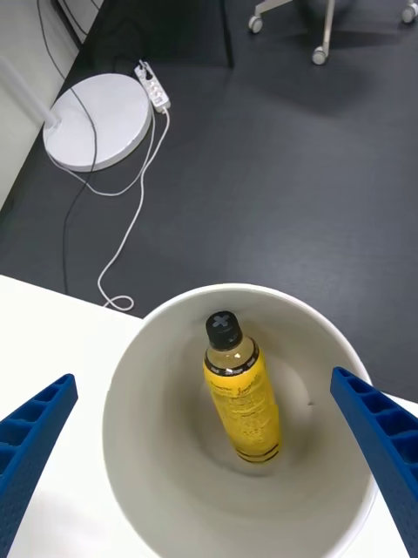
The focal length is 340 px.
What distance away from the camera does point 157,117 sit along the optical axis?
63.84 inches

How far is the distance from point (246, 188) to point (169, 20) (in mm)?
1212

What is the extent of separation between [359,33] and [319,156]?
700 mm

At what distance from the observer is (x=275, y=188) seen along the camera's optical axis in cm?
134.8

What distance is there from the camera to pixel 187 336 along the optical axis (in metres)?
0.349

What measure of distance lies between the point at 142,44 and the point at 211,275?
1.406 meters

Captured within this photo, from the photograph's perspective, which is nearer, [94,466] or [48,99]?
[94,466]

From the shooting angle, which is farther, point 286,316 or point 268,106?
point 268,106

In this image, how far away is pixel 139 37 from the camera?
1.841 m

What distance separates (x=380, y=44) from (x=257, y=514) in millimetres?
1877

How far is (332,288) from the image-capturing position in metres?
1.171

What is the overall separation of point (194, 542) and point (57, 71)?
2.110 metres

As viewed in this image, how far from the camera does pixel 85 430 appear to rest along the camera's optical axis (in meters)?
0.493

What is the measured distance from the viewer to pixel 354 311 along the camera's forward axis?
1130mm

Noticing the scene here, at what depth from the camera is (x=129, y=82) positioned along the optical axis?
166.8 cm

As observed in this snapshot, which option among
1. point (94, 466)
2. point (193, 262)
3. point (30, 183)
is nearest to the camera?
point (94, 466)

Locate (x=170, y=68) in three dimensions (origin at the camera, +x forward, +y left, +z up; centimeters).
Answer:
(172.0, 18.0, 108.2)

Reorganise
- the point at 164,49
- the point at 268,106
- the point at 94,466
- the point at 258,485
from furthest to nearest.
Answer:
the point at 164,49 > the point at 268,106 > the point at 94,466 > the point at 258,485

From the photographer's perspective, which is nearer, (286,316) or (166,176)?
(286,316)

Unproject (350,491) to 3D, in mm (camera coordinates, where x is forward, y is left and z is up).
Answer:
(240, -102, -148)

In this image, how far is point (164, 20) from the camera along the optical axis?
1.856 meters

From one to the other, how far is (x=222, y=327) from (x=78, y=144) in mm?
1594

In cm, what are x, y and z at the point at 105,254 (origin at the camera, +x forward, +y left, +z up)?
(140.2, 40.9, 11.4)
